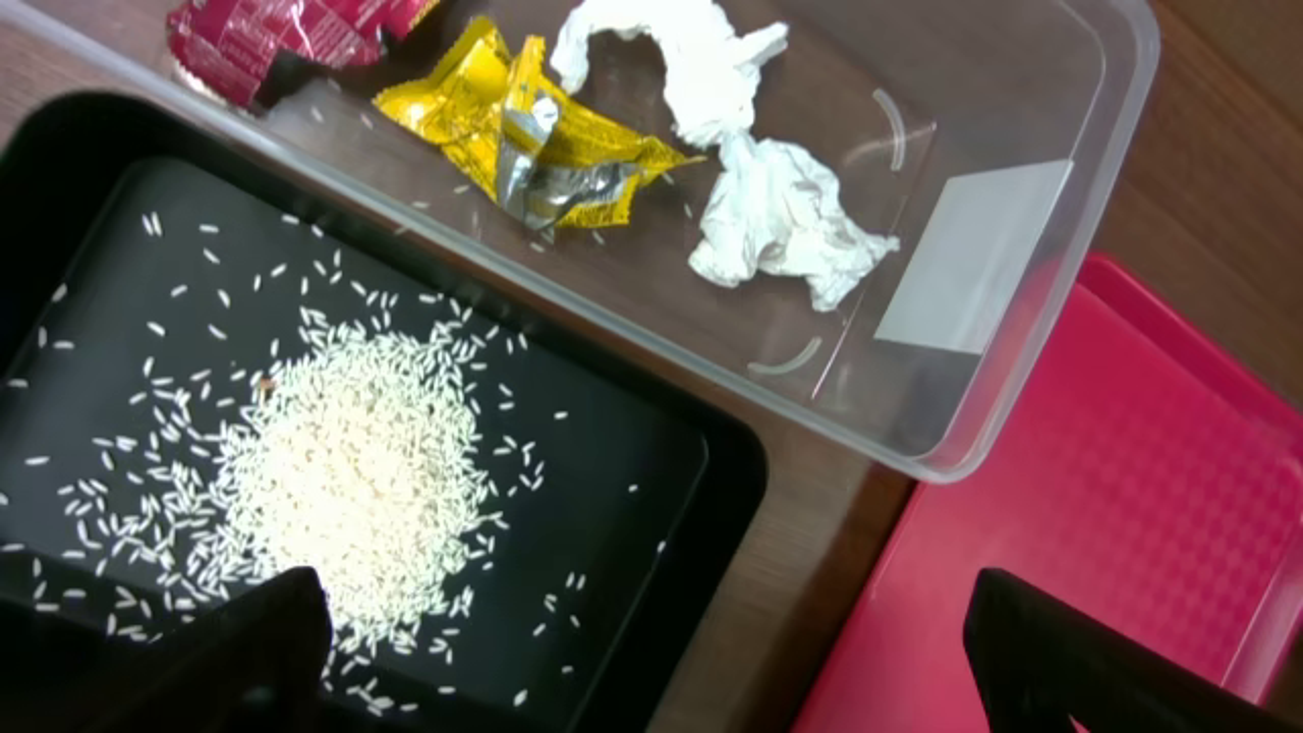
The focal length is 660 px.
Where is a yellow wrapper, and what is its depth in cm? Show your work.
Location: (477, 104)
Endpoints: (442, 59), (629, 212)
Span in the image = sqrt((629 - 442)^2 + (212 - 59)^2) = 242 px
Actual span: about 9.0 cm
Depth = focal length * actual span / span in the image = 660 * 9.0 / 242 = 24.5 cm
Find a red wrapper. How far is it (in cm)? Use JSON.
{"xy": [229, 33], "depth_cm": 21.4}
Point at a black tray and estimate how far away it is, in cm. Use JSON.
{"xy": [106, 161], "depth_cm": 22.0}
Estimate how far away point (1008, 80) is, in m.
0.27
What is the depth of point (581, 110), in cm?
25.7
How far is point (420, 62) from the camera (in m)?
0.25
